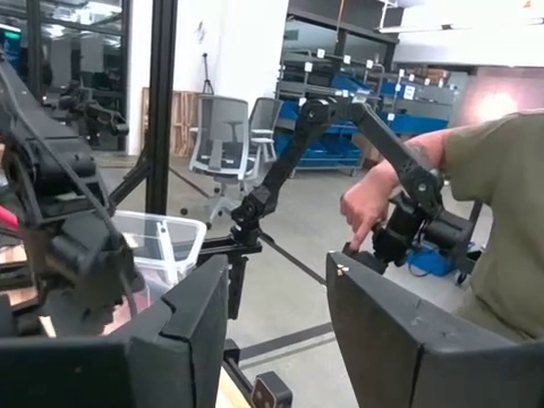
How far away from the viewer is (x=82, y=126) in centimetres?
189.4

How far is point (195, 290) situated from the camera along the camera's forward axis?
7.7 centimetres

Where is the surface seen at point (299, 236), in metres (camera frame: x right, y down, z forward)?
(0.244, 0.292, 3.338)

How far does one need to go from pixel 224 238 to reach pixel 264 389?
1.682 ft

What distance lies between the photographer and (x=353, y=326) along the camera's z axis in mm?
87

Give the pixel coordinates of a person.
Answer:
[518, 227]

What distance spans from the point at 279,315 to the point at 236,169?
4.628ft

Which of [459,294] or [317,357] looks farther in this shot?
[459,294]

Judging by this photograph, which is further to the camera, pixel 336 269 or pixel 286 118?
pixel 286 118

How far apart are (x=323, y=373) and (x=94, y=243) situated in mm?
1720

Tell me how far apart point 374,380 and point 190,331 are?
0.042m

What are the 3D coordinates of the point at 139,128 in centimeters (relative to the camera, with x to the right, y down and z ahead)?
(-171.0, -97.4, 464.9)

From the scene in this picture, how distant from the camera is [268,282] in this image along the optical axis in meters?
2.527

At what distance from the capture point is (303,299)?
7.833 ft

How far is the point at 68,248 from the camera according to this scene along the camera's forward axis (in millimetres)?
292

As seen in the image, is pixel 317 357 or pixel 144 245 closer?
pixel 144 245

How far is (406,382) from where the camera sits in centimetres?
6.6

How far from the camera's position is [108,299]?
0.994ft
